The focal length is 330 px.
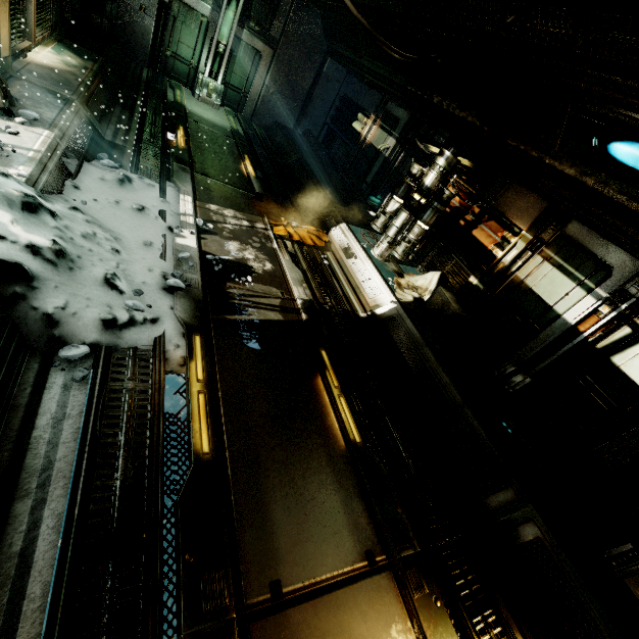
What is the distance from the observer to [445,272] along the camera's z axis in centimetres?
749

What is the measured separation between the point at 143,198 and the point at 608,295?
23.7 ft

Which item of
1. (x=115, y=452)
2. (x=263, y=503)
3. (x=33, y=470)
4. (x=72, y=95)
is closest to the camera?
(x=33, y=470)

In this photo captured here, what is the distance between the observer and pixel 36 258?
2.93 meters

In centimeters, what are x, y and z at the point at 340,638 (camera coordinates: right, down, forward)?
(15, 232, 237)

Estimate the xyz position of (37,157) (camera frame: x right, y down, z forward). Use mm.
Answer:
(-3349, -1923, 3909)

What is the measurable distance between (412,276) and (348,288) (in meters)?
1.82

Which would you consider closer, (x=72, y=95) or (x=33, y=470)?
(x=33, y=470)

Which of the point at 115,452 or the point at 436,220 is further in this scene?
the point at 436,220

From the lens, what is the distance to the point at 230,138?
9829 millimetres

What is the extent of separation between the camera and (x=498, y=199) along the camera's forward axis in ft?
20.4

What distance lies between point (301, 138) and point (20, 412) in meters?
13.3

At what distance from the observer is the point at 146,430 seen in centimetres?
273

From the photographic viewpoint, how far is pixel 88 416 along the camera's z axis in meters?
2.57

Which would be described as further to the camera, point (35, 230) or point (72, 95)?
point (72, 95)

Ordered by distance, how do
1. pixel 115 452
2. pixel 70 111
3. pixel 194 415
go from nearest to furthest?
pixel 115 452 → pixel 194 415 → pixel 70 111

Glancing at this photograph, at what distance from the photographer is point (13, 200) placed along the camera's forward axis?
306 centimetres

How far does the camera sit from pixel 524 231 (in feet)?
20.1

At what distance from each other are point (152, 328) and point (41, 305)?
0.92m

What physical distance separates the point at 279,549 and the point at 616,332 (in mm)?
5488

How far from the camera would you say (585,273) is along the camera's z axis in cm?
526

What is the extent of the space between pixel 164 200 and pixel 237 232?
1241 mm

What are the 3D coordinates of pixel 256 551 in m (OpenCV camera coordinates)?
(-0.48, 1.78, 2.50)
